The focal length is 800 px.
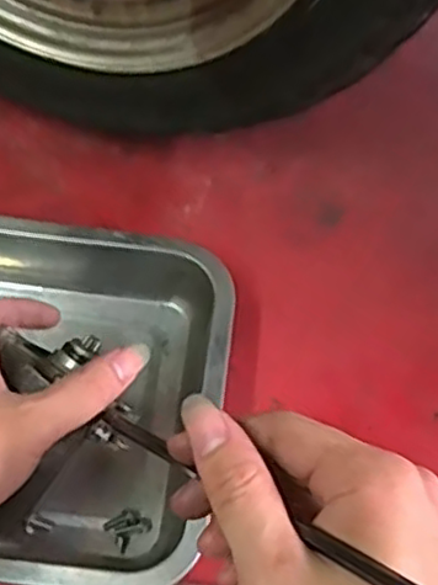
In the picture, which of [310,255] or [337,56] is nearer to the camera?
[337,56]

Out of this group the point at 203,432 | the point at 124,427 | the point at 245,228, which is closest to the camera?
the point at 203,432

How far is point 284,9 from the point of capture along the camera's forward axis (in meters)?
0.426

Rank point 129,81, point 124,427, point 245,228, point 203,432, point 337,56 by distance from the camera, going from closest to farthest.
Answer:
point 203,432, point 124,427, point 337,56, point 129,81, point 245,228

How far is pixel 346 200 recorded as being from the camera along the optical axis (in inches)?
22.17

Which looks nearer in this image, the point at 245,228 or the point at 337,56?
the point at 337,56

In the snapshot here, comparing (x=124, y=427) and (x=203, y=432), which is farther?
(x=124, y=427)

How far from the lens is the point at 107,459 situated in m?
0.466

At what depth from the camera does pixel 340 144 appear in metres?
0.580

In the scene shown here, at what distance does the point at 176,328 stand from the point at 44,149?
165mm

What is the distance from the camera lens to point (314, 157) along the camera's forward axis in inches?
22.61

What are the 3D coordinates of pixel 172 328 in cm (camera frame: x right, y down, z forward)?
(-2.9, 2.3, 51.1)

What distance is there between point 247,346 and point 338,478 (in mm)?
248

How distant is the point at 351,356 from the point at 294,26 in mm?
204

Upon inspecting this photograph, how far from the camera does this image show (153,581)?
0.398 m

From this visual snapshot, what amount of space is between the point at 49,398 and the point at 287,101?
9.05 inches

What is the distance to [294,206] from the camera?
0.560 metres

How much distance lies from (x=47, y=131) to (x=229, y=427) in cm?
35.9

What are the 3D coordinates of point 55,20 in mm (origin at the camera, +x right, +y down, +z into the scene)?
(-103, -170, 512)

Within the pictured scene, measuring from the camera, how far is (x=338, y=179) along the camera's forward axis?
1.867 feet

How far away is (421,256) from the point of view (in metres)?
0.549

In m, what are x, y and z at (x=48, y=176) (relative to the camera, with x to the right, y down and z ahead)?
(-0.118, -0.080, 0.559)

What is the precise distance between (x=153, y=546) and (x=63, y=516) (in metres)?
0.054
